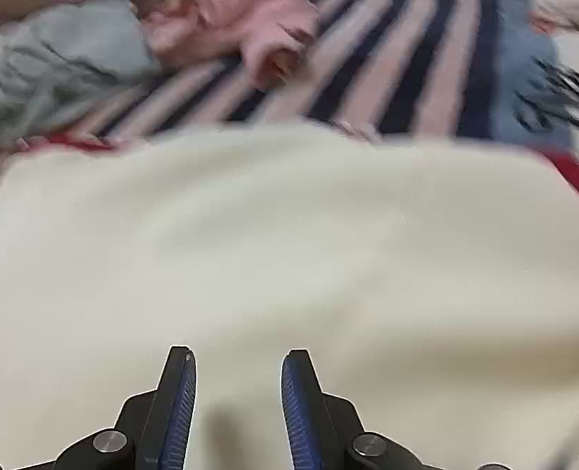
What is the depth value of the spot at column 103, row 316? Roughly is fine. 7 inches
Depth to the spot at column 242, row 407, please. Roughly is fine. 6 inches
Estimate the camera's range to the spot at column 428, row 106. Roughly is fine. 13 inches
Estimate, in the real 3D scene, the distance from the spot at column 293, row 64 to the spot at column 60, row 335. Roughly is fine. 14 inches
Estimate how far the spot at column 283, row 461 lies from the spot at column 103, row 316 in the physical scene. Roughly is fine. 4 inches
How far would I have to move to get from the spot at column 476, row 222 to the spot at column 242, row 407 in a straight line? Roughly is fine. 5 inches
